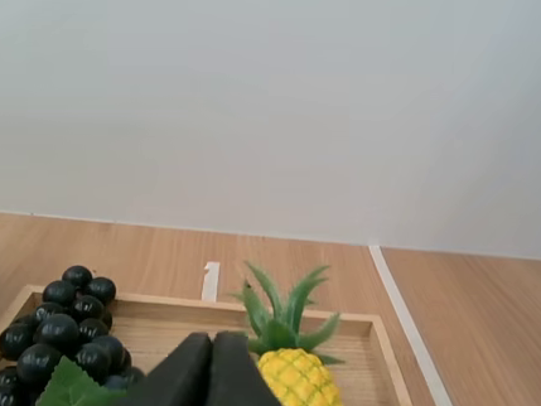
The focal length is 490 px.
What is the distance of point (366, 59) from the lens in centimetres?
43.6

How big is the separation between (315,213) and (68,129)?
250mm

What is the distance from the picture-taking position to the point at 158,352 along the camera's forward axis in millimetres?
322

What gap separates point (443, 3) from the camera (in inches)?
16.44

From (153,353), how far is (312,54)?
280mm

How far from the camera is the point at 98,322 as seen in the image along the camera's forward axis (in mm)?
290

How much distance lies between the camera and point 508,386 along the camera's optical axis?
1.125ft

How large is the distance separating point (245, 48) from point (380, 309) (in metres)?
0.253

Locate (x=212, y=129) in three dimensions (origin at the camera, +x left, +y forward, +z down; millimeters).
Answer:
(54, 459, -68)

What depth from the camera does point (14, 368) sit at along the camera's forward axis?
0.828 ft

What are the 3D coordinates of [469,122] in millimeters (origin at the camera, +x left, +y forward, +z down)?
(-189, 463, -76)

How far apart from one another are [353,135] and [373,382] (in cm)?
23.4

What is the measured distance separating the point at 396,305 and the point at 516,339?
99 mm

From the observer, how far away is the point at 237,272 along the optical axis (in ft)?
1.441

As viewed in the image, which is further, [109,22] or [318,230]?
[318,230]

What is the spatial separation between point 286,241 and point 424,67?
21.0cm

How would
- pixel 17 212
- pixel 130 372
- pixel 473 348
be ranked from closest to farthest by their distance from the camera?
pixel 130 372 → pixel 473 348 → pixel 17 212

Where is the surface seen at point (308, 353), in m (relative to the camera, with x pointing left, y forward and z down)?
(-0.022, 0.282, 0.088)

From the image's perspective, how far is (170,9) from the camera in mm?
414

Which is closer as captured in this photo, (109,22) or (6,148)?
(109,22)

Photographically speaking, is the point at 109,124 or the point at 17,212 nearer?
the point at 109,124

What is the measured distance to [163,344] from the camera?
33.0 cm

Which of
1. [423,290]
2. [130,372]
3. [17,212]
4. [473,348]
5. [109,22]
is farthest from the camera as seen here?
[17,212]
